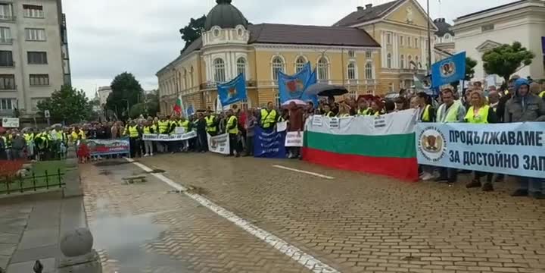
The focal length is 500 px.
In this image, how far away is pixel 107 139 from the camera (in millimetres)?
23766

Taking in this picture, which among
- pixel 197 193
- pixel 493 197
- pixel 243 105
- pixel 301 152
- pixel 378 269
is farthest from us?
pixel 243 105

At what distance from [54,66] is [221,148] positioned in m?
63.9

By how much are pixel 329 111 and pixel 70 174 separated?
7.69m

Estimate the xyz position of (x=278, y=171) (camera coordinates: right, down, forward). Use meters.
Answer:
(0.18, 0.99, 14.39)

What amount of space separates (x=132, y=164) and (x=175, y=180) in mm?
6434

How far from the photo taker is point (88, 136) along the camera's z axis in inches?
1121

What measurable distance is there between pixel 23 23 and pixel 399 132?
76.5 m

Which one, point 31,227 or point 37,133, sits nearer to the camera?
point 31,227

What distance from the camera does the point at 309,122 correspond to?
16141 millimetres

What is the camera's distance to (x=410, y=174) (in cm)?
1128

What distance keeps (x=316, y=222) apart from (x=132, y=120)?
765 inches

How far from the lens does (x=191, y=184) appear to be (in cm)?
1294

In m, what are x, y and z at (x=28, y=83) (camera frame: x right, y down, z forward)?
(-36.17, -7.91, 74.44)

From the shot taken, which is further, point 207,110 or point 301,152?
point 207,110

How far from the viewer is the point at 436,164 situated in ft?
34.4

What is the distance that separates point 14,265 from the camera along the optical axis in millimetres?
6711

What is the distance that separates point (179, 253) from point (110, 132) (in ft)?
69.2

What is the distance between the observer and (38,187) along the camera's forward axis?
1214 cm

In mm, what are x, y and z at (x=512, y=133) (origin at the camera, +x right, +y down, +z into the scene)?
(4160, -46, 8695)

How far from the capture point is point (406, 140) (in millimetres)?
11438

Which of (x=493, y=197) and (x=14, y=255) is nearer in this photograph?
(x=14, y=255)

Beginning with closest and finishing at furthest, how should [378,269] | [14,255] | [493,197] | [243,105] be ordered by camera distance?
[378,269] < [14,255] < [493,197] < [243,105]
